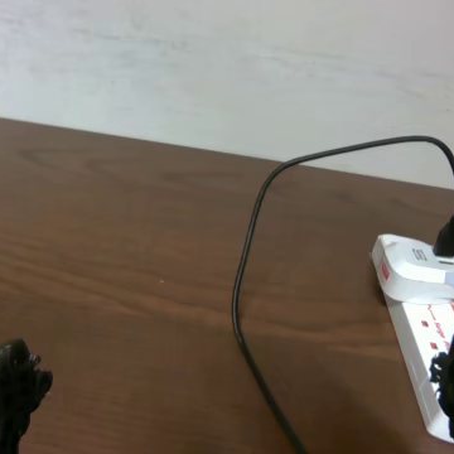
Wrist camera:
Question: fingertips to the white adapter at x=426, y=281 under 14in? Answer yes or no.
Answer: Yes

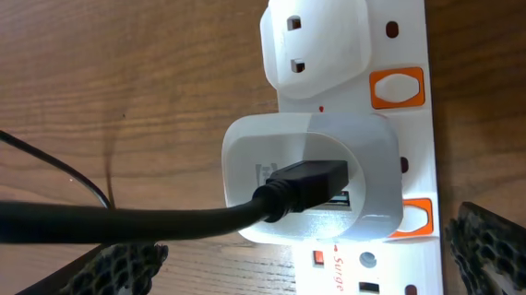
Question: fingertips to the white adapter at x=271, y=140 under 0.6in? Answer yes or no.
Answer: No

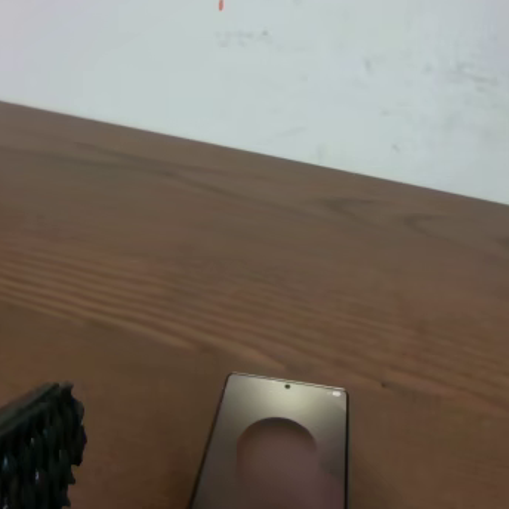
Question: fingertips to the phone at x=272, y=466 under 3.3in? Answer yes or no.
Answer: No

